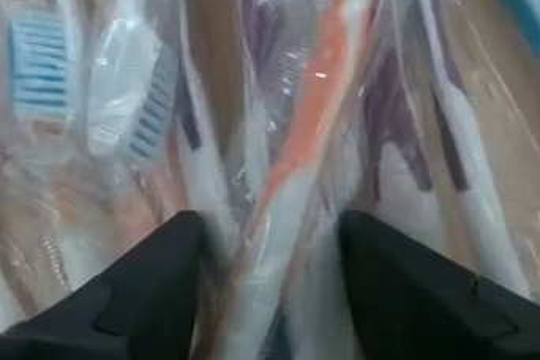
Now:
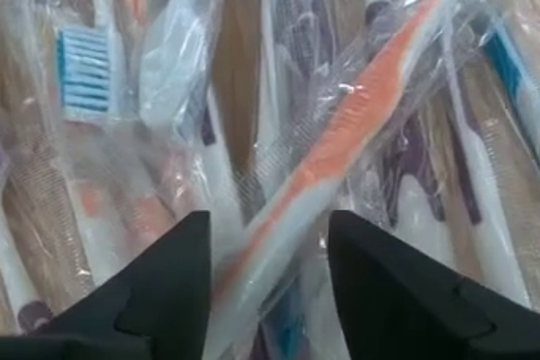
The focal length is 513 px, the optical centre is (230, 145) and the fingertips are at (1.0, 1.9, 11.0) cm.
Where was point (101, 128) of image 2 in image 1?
[62, 126]
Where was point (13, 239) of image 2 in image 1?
out of view
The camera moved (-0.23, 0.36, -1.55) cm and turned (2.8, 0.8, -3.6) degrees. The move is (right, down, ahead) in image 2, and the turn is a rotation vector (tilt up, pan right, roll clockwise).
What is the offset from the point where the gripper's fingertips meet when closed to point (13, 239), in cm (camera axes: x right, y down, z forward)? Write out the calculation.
Same point in image 1: out of view, so can't triangulate
Estimated depth ≈ 13.3 cm
Right of the camera = (x - centre x) * depth / focal length = (13 - 230) * 13.3 / 513 = -5.6 cm
Down from the camera = (y - centre y) * depth / focal length = (239 - 145) * 13.3 / 513 = 2.4 cm
From the fingertips = (right, down, depth) - fingertips = (-5.6, 2.4, 13.3) - (1.0, 1.9, 11.0) = (-6.6, 0.5, 2.3) cm
Between the fingers? no
